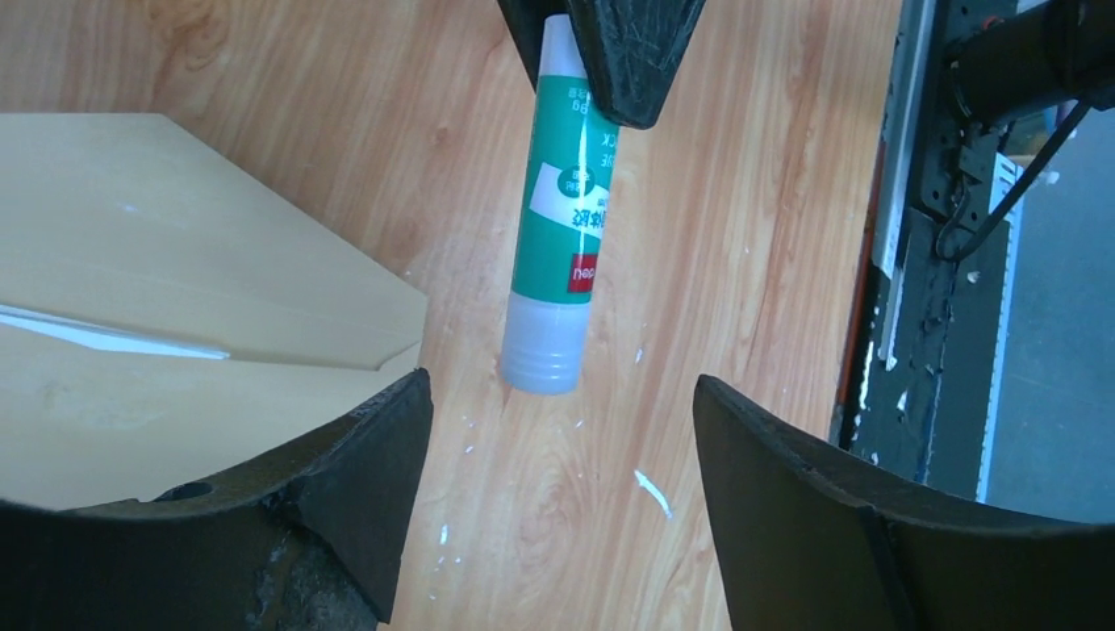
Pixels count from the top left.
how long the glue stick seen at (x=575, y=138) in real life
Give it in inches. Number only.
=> 3
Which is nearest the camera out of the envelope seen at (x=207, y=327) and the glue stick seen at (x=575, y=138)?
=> glue stick
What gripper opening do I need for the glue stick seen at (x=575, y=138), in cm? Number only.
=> 2
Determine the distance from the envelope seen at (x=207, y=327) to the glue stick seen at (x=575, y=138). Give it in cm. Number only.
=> 18
